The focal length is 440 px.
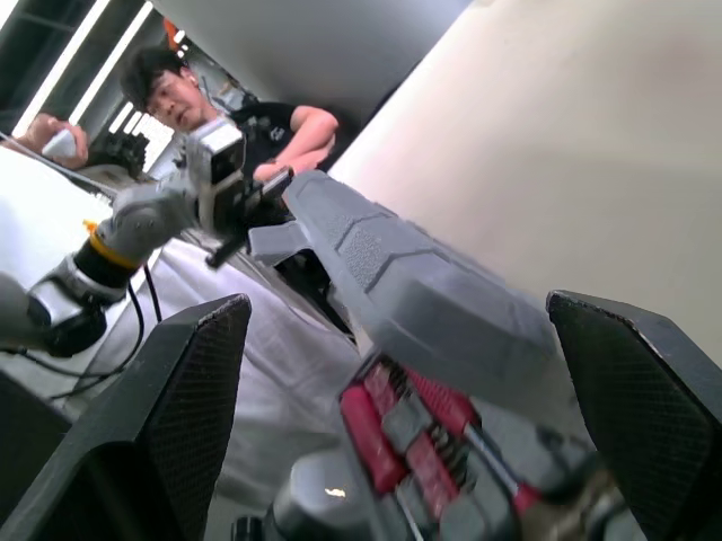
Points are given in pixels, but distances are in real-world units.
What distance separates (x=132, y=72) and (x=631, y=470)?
1.451 m

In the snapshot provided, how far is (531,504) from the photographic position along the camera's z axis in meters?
0.175

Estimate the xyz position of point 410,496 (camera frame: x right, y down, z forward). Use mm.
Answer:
(25, 117, 227)

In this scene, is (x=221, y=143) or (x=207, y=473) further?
(x=221, y=143)

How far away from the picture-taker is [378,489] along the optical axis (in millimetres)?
244

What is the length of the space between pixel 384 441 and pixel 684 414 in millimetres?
219

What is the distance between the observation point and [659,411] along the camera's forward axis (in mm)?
65

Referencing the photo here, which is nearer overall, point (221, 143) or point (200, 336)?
point (200, 336)

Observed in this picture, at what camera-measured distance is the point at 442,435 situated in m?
0.232

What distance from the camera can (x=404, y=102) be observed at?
644 millimetres

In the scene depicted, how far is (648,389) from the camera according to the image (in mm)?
67

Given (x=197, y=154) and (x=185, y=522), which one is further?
(x=197, y=154)

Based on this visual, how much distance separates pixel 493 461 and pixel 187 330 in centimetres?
17.2

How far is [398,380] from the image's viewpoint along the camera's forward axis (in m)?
0.289

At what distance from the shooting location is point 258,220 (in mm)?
399

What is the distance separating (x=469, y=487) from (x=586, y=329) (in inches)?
5.78

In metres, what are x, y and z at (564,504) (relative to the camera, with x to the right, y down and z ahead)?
(0.077, 0.089, 0.165)
